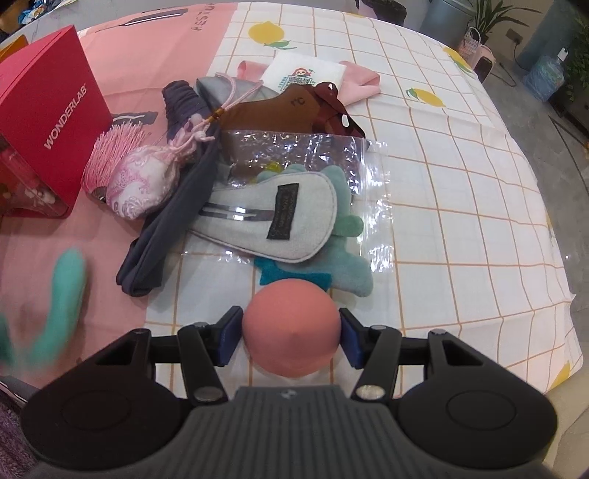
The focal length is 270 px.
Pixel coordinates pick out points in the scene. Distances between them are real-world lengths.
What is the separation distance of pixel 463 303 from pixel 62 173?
12.80 inches

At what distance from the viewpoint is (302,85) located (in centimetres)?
18.9

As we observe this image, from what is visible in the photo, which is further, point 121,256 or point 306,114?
point 306,114

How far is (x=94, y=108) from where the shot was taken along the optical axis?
0.174m

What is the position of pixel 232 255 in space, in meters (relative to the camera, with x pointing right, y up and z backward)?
(-0.037, -0.004, -0.174)

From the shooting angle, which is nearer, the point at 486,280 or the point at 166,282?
the point at 166,282

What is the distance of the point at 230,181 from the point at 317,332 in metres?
0.121

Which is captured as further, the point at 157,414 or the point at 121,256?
the point at 121,256

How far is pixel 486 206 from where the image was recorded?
215 millimetres

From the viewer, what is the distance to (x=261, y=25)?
282mm

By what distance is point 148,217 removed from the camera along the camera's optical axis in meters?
0.164

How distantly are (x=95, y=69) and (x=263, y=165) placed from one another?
0.993ft

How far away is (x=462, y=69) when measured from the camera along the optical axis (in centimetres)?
31.9

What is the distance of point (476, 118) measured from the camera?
0.257m

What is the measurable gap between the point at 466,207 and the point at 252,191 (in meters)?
0.187

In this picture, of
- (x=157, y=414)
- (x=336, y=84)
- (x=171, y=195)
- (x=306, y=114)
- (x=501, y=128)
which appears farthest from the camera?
(x=501, y=128)

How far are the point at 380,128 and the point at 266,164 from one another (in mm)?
124

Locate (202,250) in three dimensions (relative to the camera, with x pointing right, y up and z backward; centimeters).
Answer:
(-5.8, -0.1, -17.3)

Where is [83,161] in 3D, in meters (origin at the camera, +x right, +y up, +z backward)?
(-0.178, 0.074, -0.178)

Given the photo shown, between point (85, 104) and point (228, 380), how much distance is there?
0.241 meters

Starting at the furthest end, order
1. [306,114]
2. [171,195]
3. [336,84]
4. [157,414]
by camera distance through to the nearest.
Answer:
1. [336,84]
2. [306,114]
3. [171,195]
4. [157,414]

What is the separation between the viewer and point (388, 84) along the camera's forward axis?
26.0 centimetres

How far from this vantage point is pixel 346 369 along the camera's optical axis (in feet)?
0.495
